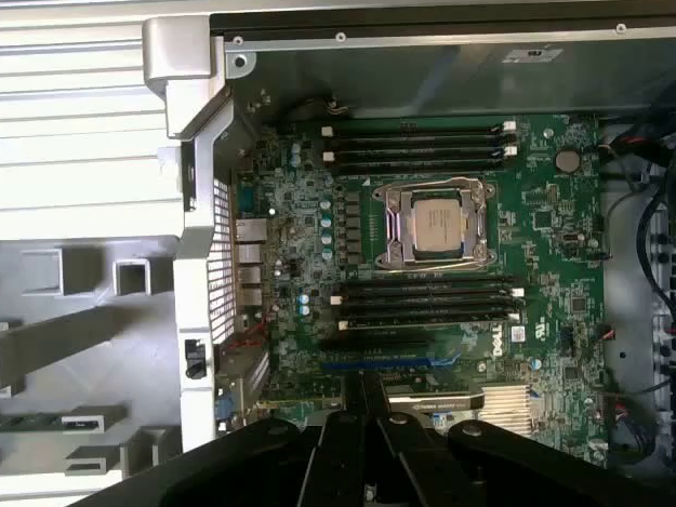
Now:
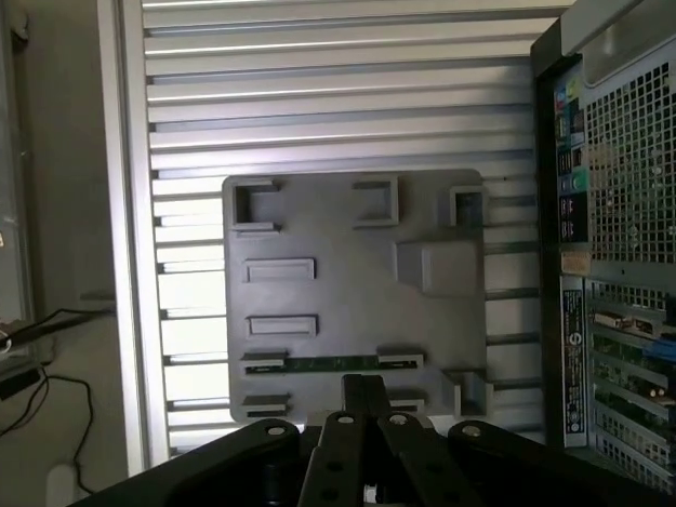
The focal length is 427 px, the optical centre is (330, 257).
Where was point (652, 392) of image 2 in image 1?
hidden
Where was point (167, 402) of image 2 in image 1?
out of view
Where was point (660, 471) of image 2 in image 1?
out of view
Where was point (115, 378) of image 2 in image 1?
hidden
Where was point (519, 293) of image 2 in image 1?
hidden
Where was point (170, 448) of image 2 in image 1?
out of view
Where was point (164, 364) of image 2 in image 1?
out of view
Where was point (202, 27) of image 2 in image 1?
out of view
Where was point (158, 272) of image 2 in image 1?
out of view
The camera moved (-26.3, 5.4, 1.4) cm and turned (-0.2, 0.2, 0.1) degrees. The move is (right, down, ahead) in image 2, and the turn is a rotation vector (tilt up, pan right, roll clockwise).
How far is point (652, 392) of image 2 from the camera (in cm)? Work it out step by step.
Match in image 1: hidden, so can't triangulate
Estimated depth ≈ 27.2 cm
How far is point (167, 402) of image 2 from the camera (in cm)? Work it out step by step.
Match in image 1: out of view, so can't triangulate
Estimated depth ≈ 36.6 cm
